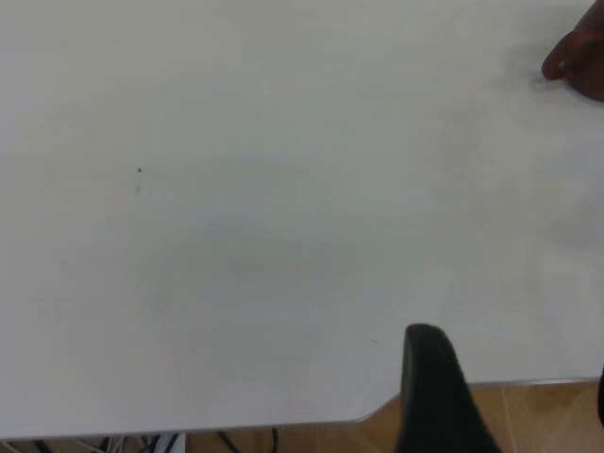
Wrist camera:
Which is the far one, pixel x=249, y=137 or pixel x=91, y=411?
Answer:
Pixel x=249, y=137.
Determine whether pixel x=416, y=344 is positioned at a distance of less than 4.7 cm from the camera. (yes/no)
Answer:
No.
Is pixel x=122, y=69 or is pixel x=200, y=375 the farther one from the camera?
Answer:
Pixel x=122, y=69.
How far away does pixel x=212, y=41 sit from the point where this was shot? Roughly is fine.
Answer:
61 cm.
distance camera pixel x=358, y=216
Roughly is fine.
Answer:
53 cm.
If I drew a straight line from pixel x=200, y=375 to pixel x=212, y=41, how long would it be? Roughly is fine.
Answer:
35 cm.
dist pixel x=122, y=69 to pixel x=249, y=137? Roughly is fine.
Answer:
15 cm.
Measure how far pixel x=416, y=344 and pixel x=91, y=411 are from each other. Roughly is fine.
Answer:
40 cm.
